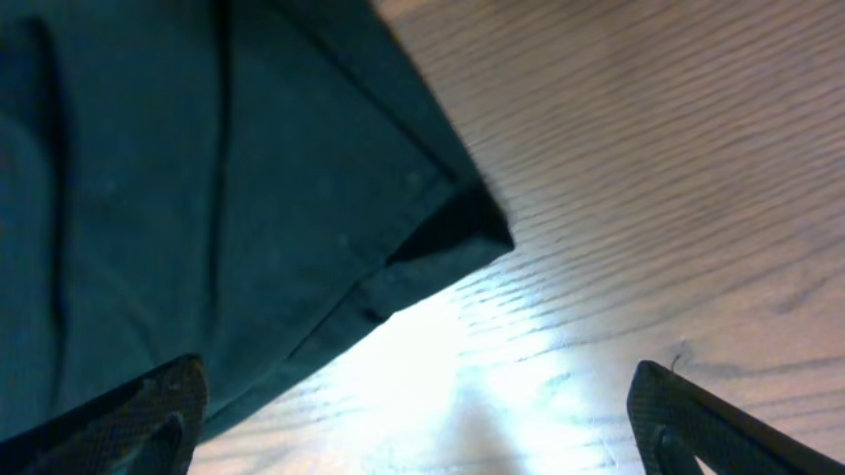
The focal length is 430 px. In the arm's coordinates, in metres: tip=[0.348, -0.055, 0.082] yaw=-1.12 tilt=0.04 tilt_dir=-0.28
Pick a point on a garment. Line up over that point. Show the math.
Garment: pixel (247, 202)
Spot straight below the gripper: (413, 242)
Error right in the picture ≈ -0.067 m
Error up in the picture ≈ 0.013 m
Picture right, in the arm's axes = (cos(yaw), sin(yaw)) = (cos(-1.12), sin(-1.12)) = (0.436, -0.900)
Picture up, in the arm's axes = (-sin(yaw), cos(yaw)) = (0.900, 0.436)
Move = error right * picture right + error up * picture up = -0.067 * (0.436, -0.900) + 0.013 * (0.900, 0.436) = (-0.018, 0.066) m
Target = tip + move = (0.348, -0.055) + (-0.018, 0.066) = (0.330, 0.011) m
Distance to move = sqrt((-0.018)^2 + 0.066^2) = 0.068 m
Already lined up (within 0.02 m)? 0.068 >= 0.02, so no
